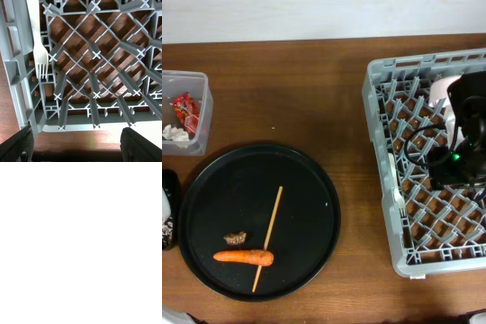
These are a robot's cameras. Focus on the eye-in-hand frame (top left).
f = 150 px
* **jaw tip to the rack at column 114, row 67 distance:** 18.7 centimetres
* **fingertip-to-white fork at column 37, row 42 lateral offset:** Left by 6.4 centimetres
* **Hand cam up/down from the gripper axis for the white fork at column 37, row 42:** Up
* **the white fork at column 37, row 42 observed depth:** 23.2 centimetres
